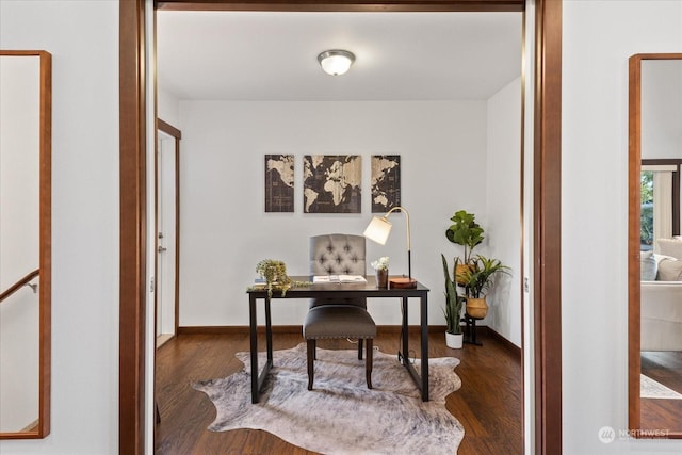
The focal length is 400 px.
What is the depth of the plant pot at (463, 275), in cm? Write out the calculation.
Opposite edges: (463, 263), (463, 285)
Actual size ~ 20.9 cm
Size in the image = 285 - 263 = 22 px
Depth = focal length * actual size / size in the image = 400 * 20.9 / 22 = 380.0 cm
